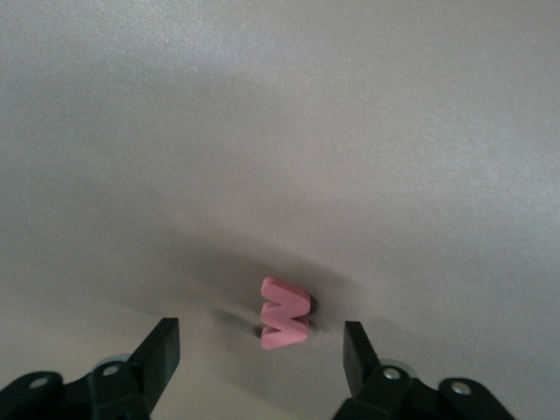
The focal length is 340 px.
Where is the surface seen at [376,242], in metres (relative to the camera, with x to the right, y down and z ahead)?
(0.044, 0.014, 0.158)

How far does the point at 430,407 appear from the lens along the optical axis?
0.100m

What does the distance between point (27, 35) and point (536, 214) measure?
0.788 feet

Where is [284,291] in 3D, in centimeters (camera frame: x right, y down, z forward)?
(0.1, 3.7, 15.9)

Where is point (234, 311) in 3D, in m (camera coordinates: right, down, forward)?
(-0.024, 0.049, 0.172)

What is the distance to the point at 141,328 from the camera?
17.9cm

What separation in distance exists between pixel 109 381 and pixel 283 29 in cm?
14.4

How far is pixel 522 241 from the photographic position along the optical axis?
0.500ft

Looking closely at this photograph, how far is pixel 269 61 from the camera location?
0.144 m

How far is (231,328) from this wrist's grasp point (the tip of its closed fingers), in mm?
19

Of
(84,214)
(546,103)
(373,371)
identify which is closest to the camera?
(373,371)

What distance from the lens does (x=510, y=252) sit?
0.506ft

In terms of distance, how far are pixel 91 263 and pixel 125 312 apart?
3.1cm

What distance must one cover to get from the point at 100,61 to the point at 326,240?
0.428 ft

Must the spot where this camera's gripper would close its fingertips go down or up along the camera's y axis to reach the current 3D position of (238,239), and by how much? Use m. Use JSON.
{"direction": "up", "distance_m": 0.050}

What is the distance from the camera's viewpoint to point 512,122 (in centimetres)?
14.2

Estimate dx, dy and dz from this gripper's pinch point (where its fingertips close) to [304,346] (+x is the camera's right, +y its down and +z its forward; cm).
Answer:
(2.1, 0.6, 0.9)

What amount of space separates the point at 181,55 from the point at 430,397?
161 mm

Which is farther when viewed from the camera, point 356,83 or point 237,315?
point 237,315

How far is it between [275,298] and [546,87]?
14.6 centimetres

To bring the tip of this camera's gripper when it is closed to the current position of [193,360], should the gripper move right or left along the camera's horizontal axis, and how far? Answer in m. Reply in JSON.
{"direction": "left", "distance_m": 0.037}

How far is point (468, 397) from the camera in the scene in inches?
3.78

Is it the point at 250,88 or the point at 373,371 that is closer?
the point at 373,371

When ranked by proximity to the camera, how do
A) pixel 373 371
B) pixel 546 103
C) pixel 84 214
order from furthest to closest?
pixel 84 214
pixel 546 103
pixel 373 371

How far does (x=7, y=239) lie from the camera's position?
0.569ft

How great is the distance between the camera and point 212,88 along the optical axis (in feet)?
0.488

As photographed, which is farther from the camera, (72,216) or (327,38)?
(72,216)
